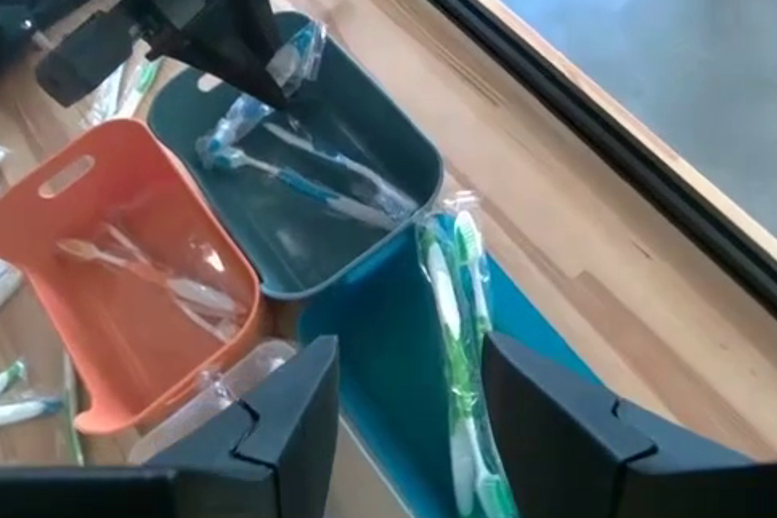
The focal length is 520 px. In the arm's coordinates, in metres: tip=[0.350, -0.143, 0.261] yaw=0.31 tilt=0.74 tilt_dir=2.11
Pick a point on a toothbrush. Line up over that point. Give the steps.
Toothbrush: at (0, 416)
Spot straight below the gripper: (461, 422)
Gap right in the image ≈ -0.351 m
Gap up in the image ≈ 0.005 m
Image right, in the arm's axes = (cos(yaw), sin(yaw)) = (cos(0.31), sin(0.31)) = (0.952, 0.305)
Image up, in the arm's axes = (-sin(yaw), cos(yaw)) = (-0.305, 0.952)
Move = gap right × image right + gap up × image up = -0.351 × (0.952, 0.305) + 0.005 × (-0.305, 0.952) = (-0.336, -0.102) m
Goal = tip + move = (0.350, -0.143) + (-0.336, -0.102) = (0.014, -0.245) m
Distance to move = √((-0.336)² + (-0.102)²) = 0.351 m
Already lined up (within 0.02 m)? 0.351 ≥ 0.02, so no
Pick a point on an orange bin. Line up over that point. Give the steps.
Orange bin: at (111, 180)
Spot straight below the gripper: (461, 422)
Gap right in the image ≈ -0.266 m
Gap up in the image ≈ 0.186 m
Image right, in the arm's axes = (cos(yaw), sin(yaw)) = (cos(0.31), sin(0.31)) = (0.952, 0.305)
Image up, in the arm's axes = (-sin(yaw), cos(yaw)) = (-0.305, 0.952)
Move = gap right × image right + gap up × image up = -0.266 × (0.952, 0.305) + 0.186 × (-0.305, 0.952) = (-0.310, 0.096) m
Goal = tip + move = (0.350, -0.143) + (-0.310, 0.096) = (0.040, -0.047) m
Distance to move = √((-0.310)² + 0.096²) = 0.325 m
Already lined up (within 0.02 m)? 0.325 ≥ 0.02, so no
